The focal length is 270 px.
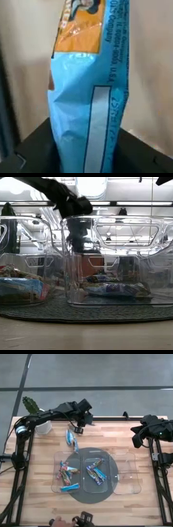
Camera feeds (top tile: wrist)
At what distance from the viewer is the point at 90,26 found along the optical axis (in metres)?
0.08

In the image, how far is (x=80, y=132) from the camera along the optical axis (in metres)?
0.08

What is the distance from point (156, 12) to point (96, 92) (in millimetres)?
173

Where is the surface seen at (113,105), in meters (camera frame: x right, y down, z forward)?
(0.007, 0.005, 0.078)

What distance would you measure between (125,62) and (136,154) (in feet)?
0.09

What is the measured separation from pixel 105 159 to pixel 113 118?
12 millimetres

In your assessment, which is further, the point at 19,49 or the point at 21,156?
the point at 19,49

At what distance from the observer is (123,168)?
7.3 cm

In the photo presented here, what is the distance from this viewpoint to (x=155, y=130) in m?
0.23

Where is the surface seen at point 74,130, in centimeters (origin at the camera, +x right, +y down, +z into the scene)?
(-0.4, 1.3, 7.7)

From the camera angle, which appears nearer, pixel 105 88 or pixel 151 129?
pixel 105 88

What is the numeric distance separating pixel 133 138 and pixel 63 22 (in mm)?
43

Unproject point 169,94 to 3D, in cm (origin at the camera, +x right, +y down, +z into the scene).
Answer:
(6.7, 0.6, 23.1)

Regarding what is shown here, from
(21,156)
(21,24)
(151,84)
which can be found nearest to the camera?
(21,156)

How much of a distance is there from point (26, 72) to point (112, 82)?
0.635 ft

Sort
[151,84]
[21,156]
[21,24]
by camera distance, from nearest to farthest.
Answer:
[21,156] < [151,84] < [21,24]

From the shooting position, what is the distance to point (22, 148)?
7.5cm

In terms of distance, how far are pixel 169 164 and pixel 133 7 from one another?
0.607 ft

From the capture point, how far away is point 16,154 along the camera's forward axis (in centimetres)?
7.2

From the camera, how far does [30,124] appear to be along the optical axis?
0.26m

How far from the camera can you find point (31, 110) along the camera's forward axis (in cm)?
26.0

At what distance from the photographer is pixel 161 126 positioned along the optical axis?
234mm

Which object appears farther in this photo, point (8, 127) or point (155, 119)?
point (8, 127)
